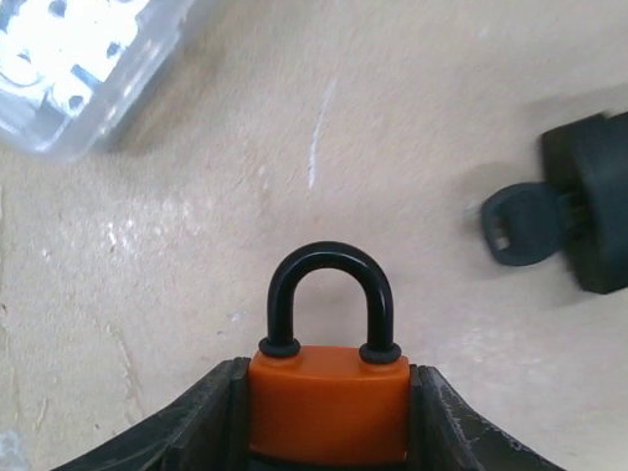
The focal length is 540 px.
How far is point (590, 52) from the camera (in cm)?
18.3
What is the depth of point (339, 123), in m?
0.180
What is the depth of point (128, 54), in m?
0.135
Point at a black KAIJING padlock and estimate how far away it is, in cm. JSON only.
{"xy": [624, 208], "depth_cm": 16.4}
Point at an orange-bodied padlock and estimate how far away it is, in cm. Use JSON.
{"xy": [328, 392], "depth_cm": 12.8}
